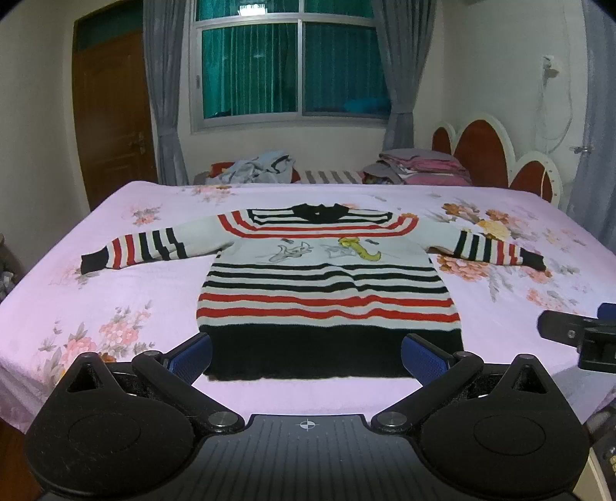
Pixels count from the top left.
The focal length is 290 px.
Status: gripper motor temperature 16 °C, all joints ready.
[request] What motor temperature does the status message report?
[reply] The reported motor temperature is 16 °C.
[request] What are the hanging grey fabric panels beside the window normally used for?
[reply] They are normally used to block light and give privacy.
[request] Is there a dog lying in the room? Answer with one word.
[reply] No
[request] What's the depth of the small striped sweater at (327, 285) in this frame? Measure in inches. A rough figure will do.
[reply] 20 in
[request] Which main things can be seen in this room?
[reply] A bed with a floral sheet, a striped sweater, a window, grey curtains, a wooden door and a black gripper are in view.
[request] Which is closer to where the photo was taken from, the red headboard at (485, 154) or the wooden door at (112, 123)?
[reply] The red headboard
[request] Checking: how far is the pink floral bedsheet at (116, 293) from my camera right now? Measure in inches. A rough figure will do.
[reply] 18 in
